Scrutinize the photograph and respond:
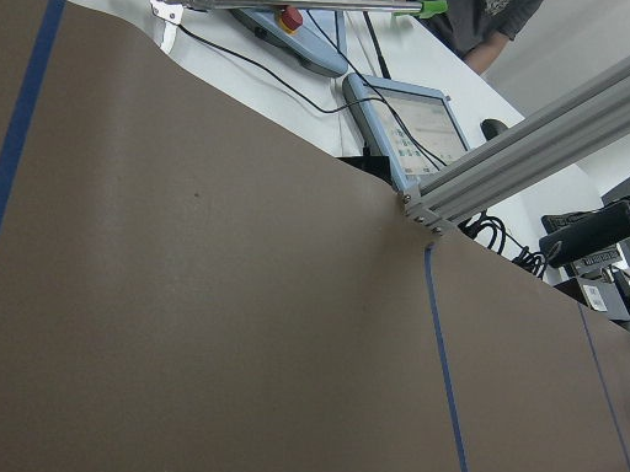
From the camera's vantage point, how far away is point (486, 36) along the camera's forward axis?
1.721 meters

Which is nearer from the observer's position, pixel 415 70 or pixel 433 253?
pixel 433 253

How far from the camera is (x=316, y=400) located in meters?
0.402

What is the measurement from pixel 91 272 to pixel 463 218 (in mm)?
402

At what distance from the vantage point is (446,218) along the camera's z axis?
605 millimetres

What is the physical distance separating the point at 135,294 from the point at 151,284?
1.3 cm

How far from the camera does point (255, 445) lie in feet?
1.148

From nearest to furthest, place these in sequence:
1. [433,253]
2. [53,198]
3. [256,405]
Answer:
[53,198] < [256,405] < [433,253]

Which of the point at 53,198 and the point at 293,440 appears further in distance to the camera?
the point at 293,440

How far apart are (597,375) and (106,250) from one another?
0.723 metres

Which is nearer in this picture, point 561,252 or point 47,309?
point 47,309

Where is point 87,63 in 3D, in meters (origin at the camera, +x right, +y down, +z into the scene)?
(-0.153, -0.117, 0.389)

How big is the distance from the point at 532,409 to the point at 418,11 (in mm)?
751

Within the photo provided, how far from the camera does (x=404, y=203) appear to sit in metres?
0.603

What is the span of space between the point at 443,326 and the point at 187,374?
1.000 ft

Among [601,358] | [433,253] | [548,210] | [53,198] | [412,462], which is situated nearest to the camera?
[53,198]

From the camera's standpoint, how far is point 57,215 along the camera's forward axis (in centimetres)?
32.4

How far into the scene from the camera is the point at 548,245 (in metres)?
1.161

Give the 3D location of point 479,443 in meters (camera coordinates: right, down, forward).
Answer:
(0.150, 0.190, 0.520)

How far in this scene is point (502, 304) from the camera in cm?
68.6

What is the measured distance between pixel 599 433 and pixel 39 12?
75.7cm

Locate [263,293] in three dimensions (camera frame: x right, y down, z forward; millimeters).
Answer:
(-37, 41, 412)

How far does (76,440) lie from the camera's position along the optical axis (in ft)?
0.916
